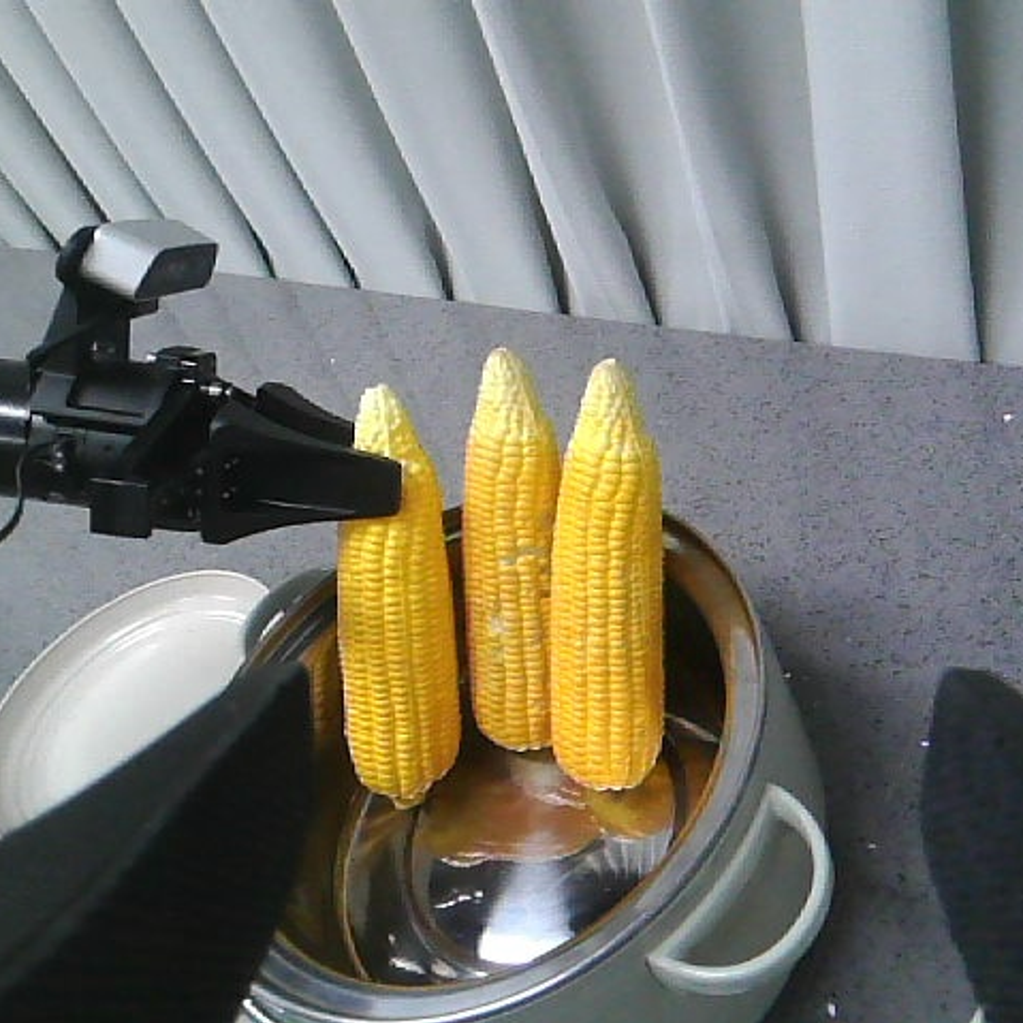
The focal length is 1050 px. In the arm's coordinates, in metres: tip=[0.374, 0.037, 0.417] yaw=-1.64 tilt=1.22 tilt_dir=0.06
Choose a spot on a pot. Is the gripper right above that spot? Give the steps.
Pot: at (697, 945)
Where the gripper would land: below the image
Gap right in the image ≈ -0.051 m
Gap up in the image ≈ 0.082 m
Image right, in the arm's axes = (cos(yaw), sin(yaw)) = (cos(-1.64), sin(-1.64)) = (-0.069, -0.998)
Image up, in the arm's axes = (-sin(yaw), cos(yaw)) = (0.998, -0.069)
Move = gap right × image right + gap up × image up = -0.051 × (-0.069, -0.998) + 0.082 × (0.998, -0.069) = (0.085, 0.045) m
New position = tip + move = (0.374, 0.037) + (0.085, 0.045) = (0.459, 0.082) m
Length of the move = √(0.085² + 0.045²) = 0.096 m
Lined up (within 0.02 m)? 0.096 ≥ 0.02, so no
